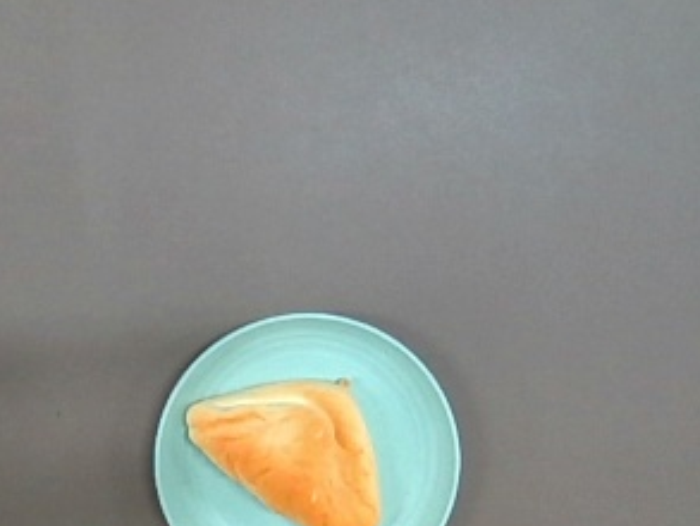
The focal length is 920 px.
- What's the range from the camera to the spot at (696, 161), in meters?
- ~0.620 m.
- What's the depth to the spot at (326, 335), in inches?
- ~23.6 in.
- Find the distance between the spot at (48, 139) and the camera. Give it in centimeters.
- ~58.7 cm.
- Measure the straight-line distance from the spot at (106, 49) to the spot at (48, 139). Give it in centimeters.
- ~6.9 cm.
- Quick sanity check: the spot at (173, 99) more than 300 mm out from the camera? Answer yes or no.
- Yes.
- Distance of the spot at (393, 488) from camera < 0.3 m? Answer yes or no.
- No.
